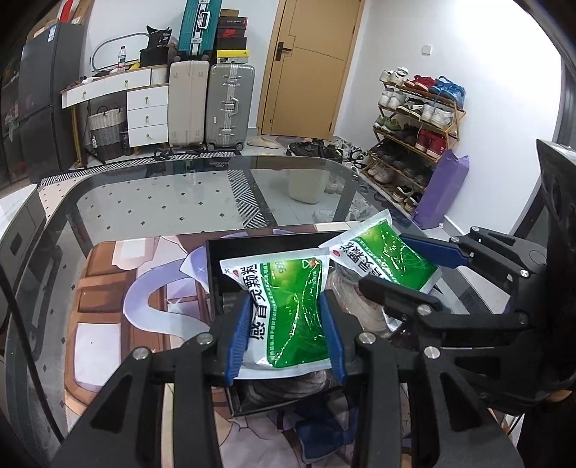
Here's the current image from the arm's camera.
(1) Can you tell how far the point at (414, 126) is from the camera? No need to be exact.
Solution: 131 centimeters
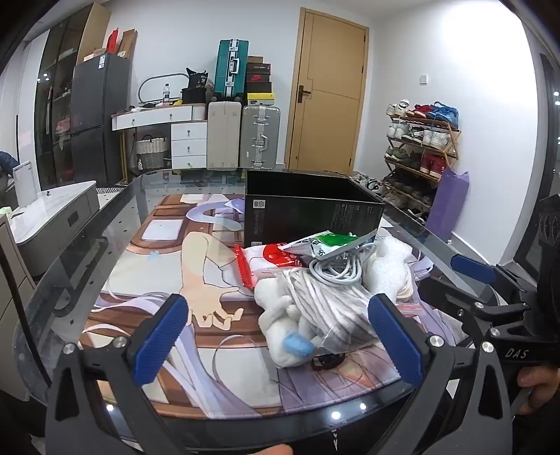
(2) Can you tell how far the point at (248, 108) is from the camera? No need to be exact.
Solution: 167 centimeters
